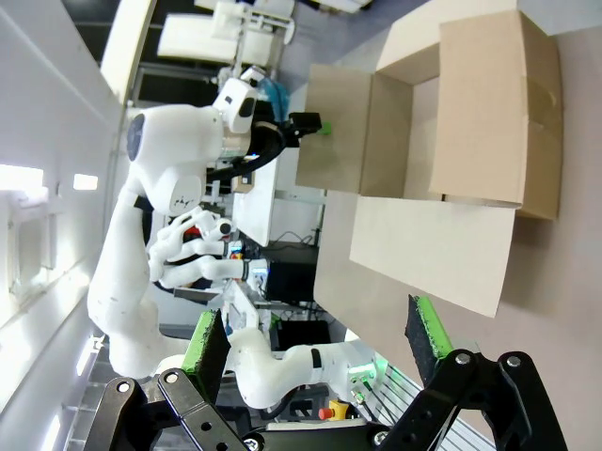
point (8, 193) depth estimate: 69.9 inches
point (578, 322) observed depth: 12.1 inches
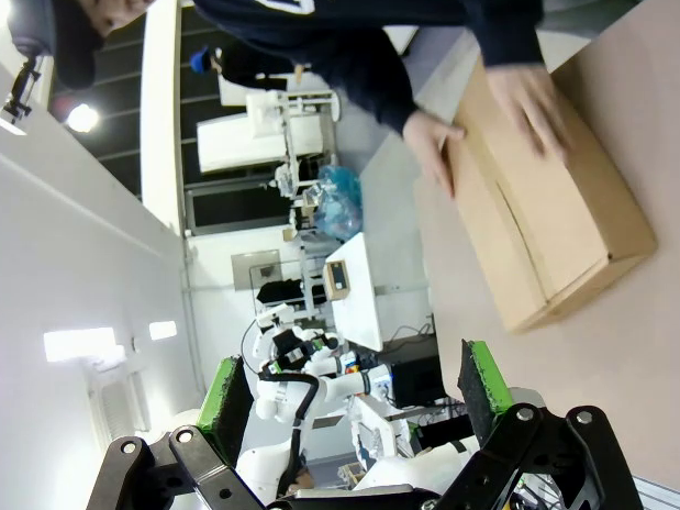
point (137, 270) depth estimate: 128.5 inches
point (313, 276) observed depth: 173.9 inches
